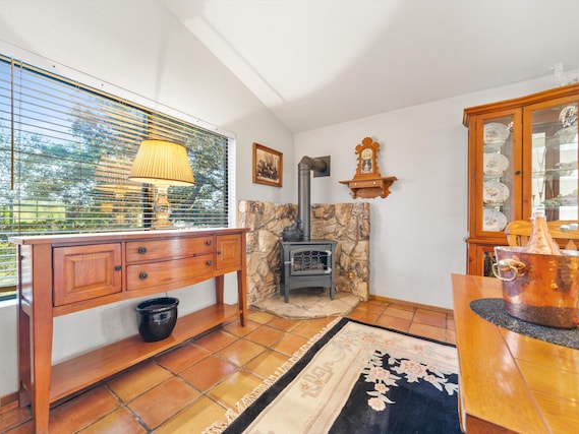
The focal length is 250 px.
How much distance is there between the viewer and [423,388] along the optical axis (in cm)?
143

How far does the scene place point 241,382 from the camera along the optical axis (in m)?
1.51

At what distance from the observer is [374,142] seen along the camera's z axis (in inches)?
116

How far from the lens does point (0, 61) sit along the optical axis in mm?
1354

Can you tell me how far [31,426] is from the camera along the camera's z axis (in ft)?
4.01

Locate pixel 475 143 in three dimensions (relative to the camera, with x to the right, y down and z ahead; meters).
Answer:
(1.61, -0.63, 2.12)

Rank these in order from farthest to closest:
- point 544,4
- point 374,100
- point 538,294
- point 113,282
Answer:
1. point 374,100
2. point 544,4
3. point 113,282
4. point 538,294

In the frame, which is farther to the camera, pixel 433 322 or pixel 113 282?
pixel 433 322

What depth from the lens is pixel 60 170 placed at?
1557 mm

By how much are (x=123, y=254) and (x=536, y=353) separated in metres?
1.64

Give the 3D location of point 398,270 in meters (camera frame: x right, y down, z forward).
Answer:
(1.26, 0.62, 2.85)

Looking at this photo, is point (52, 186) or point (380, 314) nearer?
point (52, 186)

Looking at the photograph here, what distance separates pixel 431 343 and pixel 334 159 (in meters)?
2.28

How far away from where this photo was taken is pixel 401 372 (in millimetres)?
1574

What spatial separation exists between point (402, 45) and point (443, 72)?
52 centimetres

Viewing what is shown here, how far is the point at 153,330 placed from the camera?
163 cm

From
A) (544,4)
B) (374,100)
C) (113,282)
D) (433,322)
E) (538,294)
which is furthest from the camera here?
(374,100)

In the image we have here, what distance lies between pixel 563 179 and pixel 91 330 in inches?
137

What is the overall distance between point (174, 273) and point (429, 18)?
253cm

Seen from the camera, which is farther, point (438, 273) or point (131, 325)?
point (438, 273)

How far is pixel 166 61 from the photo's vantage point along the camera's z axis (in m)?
2.06

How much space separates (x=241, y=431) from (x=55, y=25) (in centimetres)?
246

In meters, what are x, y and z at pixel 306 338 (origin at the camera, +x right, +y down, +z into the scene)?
(0.14, 0.99, 2.02)
